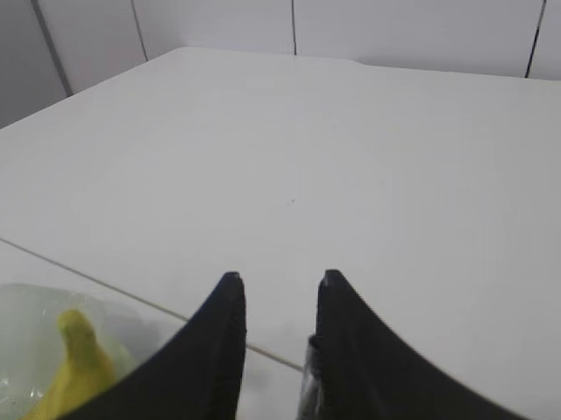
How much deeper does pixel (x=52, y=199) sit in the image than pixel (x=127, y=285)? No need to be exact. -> 0.12 m.
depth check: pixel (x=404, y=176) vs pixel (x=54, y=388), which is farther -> Pixel (x=404, y=176).
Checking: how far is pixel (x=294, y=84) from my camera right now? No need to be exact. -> 0.71 m.
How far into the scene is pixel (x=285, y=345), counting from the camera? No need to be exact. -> 0.30 m.
